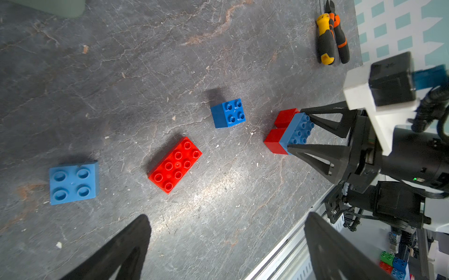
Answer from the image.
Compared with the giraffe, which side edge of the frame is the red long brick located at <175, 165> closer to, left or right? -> left
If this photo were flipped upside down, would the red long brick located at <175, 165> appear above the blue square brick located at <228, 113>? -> yes
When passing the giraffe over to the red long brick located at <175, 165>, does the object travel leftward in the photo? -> yes
